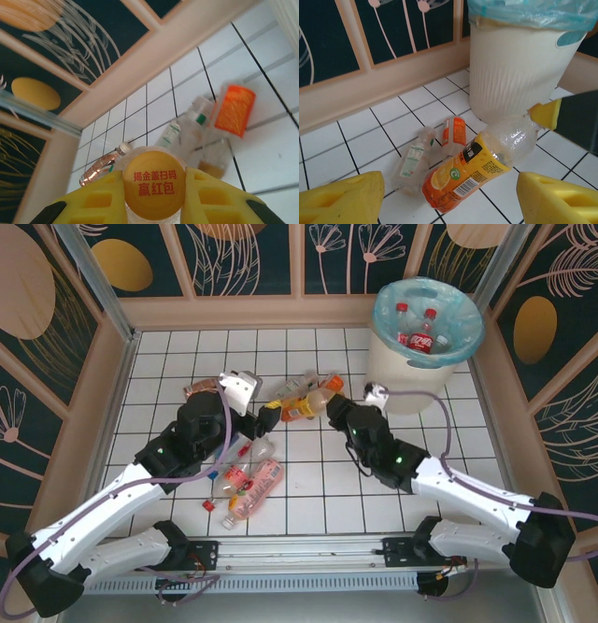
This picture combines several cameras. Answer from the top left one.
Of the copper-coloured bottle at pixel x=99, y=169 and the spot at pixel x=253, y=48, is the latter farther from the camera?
nope

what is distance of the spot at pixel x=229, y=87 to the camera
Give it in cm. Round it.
30

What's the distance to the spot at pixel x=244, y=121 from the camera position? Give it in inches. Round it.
11

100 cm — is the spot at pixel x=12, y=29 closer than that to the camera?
yep

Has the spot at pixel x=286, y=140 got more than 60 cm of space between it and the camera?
nope

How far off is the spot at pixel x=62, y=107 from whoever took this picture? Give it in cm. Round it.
78

